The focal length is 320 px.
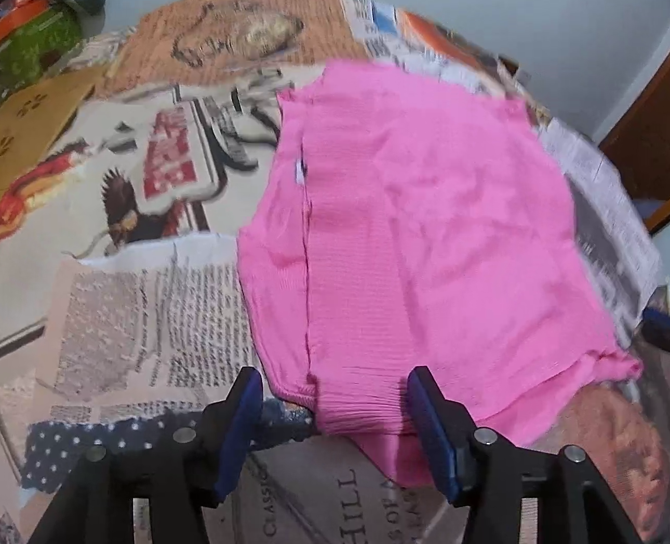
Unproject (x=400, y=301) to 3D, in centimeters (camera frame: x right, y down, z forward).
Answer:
(3.0, 1.4, 14.6)

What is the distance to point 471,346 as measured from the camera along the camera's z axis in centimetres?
13.8

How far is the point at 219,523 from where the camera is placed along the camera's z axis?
8.5cm

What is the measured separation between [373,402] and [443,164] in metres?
0.18

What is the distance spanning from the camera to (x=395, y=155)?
0.22m

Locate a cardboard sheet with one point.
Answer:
(7, 167)

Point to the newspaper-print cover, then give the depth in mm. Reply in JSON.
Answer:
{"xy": [123, 314], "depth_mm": 149}

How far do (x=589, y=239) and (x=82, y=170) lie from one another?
47.5 cm

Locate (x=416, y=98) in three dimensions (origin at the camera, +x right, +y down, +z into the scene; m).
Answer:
(0.071, -0.153, 0.244)

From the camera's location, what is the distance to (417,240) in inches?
6.90

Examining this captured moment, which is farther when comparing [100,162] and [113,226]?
[100,162]

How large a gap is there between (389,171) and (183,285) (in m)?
0.15

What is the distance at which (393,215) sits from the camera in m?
0.18

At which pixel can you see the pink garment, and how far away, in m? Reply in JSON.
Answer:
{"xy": [412, 229], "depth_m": 0.179}

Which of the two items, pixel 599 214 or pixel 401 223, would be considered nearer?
pixel 401 223

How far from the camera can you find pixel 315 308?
0.14 metres

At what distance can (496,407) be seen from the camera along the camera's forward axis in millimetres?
122

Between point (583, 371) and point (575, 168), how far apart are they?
29.5cm

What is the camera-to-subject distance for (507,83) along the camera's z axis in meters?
0.50

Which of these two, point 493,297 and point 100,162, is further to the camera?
point 100,162
